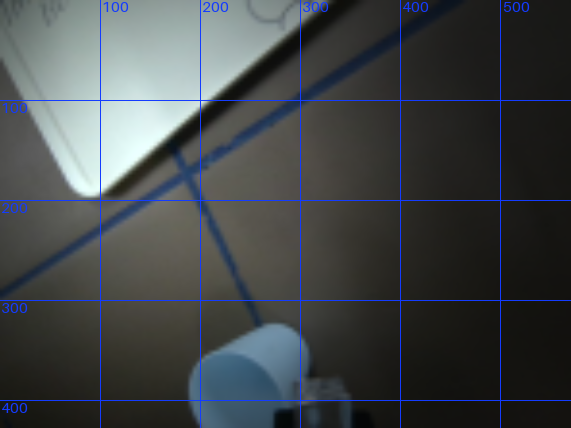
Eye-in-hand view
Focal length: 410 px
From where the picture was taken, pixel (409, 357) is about 323 mm away.
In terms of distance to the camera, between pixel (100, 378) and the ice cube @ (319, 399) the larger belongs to pixel (100, 378).
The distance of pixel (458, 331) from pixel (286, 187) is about 173 mm.
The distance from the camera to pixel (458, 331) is 308 mm.
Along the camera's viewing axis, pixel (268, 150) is 347 mm out.
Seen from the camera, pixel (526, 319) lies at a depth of 290 mm.
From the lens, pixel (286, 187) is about 345 mm away.
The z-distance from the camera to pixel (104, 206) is 419 mm.
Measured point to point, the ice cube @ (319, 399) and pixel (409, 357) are 196 mm apart.
